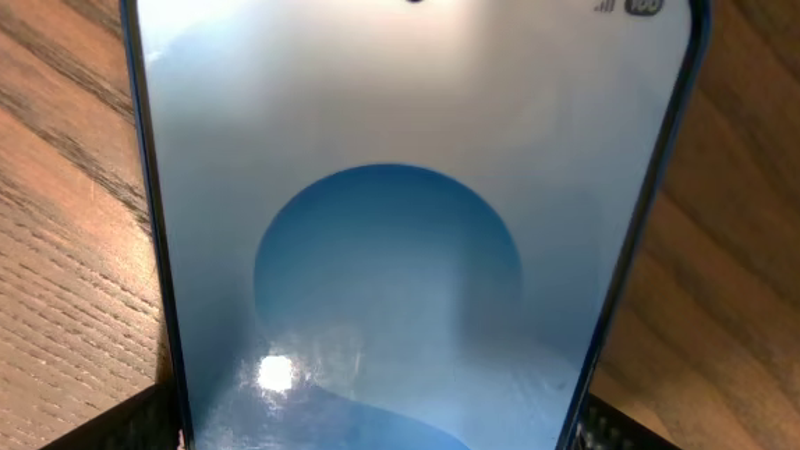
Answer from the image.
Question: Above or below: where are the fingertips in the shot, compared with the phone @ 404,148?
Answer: below

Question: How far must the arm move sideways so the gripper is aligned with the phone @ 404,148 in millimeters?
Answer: 6 mm to the right

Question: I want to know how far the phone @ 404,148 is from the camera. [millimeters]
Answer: 67 mm

